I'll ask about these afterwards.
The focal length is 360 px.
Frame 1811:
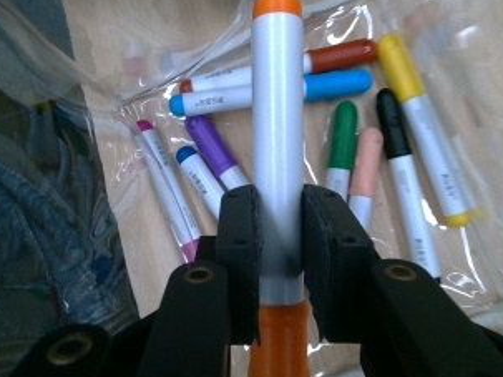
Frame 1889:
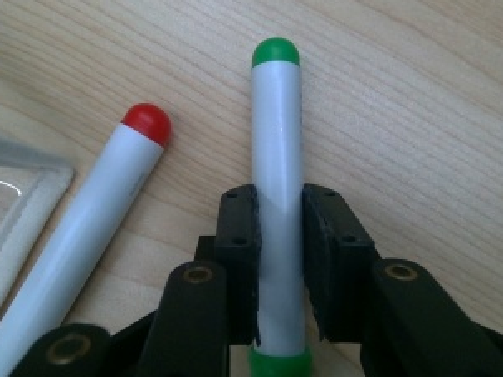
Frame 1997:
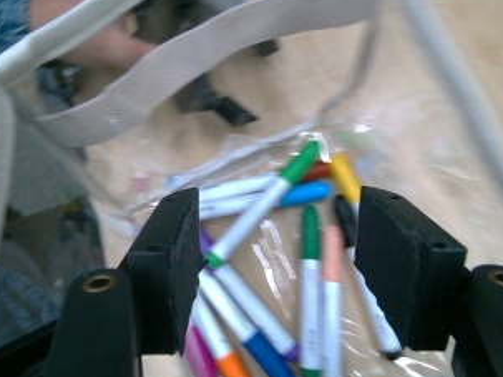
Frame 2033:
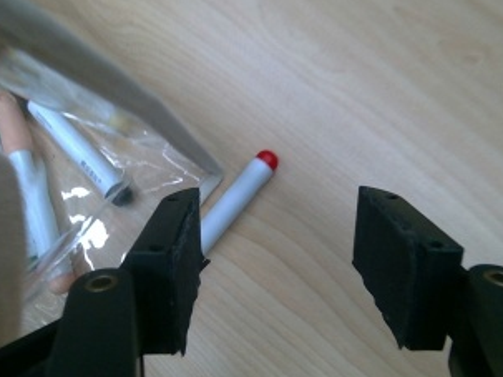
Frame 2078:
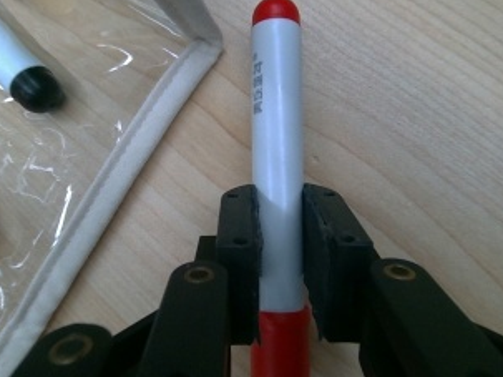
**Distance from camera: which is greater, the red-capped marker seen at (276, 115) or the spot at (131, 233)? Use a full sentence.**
Between the red-capped marker seen at (276, 115) and the spot at (131, 233), the greater distance from the camera belongs to the spot at (131, 233).

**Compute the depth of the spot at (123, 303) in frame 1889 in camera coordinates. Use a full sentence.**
The distance between the camera and the spot at (123, 303) in frame 1889 comes out to 11.0 centimetres.

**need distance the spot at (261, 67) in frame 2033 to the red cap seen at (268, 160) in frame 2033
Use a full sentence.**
The distance from the spot at (261, 67) in frame 2033 to the red cap seen at (268, 160) in frame 2033 is 7.0 centimetres.

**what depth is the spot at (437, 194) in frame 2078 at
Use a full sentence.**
The spot at (437, 194) in frame 2078 has a depth from the camera of 11.2 centimetres.

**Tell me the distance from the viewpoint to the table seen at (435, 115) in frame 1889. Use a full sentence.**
Relative to the camera, the table seen at (435, 115) in frame 1889 sits at a depth of 11.3 centimetres.

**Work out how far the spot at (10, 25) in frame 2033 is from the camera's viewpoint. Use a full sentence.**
The distance from the camera to the spot at (10, 25) in frame 2033 is 7.1 centimetres.

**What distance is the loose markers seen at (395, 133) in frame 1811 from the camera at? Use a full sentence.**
Measured from the camera, the loose markers seen at (395, 133) in frame 1811 is 23.4 centimetres away.

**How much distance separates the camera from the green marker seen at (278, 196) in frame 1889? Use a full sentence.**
From the lens, the green marker seen at (278, 196) in frame 1889 is about 8.5 centimetres away.

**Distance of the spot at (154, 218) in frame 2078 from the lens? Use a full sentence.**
The spot at (154, 218) in frame 2078 is at a depth of 12.0 centimetres.

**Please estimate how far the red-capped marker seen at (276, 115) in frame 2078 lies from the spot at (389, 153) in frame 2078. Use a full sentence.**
Taking depth into account, the red-capped marker seen at (276, 115) in frame 2078 and the spot at (389, 153) in frame 2078 are 4.7 centimetres apart.

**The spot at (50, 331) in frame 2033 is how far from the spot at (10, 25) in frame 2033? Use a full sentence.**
The estimated distance from the spot at (50, 331) in frame 2033 to the spot at (10, 25) in frame 2033 is 6.0 centimetres.

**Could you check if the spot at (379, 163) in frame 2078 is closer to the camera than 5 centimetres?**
nope

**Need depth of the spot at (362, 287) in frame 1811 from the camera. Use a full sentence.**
In camera coordinates, the spot at (362, 287) in frame 1811 has a depth of 7.9 centimetres.

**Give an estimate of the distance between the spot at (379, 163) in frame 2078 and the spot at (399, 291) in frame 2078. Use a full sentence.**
The segment joining the spot at (379, 163) in frame 2078 and the spot at (399, 291) in frame 2078 has a length of 6.0 centimetres.

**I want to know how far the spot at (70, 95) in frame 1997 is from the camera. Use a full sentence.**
The picture puts the spot at (70, 95) in frame 1997 at a depth of 34.8 centimetres.

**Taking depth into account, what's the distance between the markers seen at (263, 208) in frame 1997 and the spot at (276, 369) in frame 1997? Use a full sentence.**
The segment joining the markers seen at (263, 208) in frame 1997 and the spot at (276, 369) in frame 1997 has a length of 12.1 centimetres.

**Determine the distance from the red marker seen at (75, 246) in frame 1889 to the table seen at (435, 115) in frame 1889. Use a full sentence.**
Going straight from the red marker seen at (75, 246) in frame 1889 to the table seen at (435, 115) in frame 1889 covers 11.5 centimetres.

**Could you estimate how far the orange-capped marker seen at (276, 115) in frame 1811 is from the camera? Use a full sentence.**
The orange-capped marker seen at (276, 115) in frame 1811 has a depth from the camera of 11.1 centimetres.

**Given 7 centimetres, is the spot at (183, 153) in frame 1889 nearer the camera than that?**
nope

